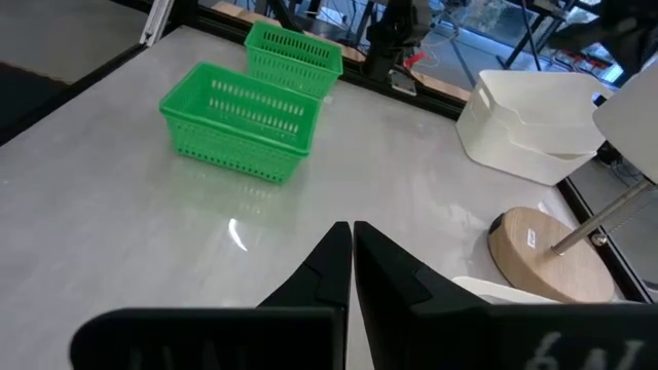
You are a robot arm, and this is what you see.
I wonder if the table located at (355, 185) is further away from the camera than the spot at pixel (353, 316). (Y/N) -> Y
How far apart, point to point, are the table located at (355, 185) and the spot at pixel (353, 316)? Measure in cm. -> around 17.3 centimetres
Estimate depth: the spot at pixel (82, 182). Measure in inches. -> around 12.0 inches
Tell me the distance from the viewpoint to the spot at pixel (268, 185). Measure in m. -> around 0.374 metres
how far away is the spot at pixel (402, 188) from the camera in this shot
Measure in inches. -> around 17.6 inches
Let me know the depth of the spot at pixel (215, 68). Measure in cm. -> around 41.7 centimetres
